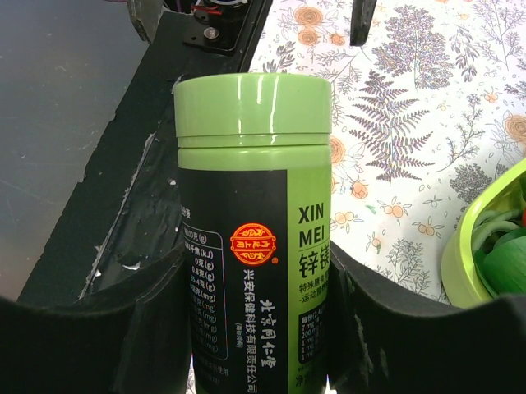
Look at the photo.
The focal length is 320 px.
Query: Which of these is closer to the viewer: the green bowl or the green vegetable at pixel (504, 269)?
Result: The closer one is the green vegetable.
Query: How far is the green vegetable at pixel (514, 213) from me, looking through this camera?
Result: About 28.0 cm from the camera.
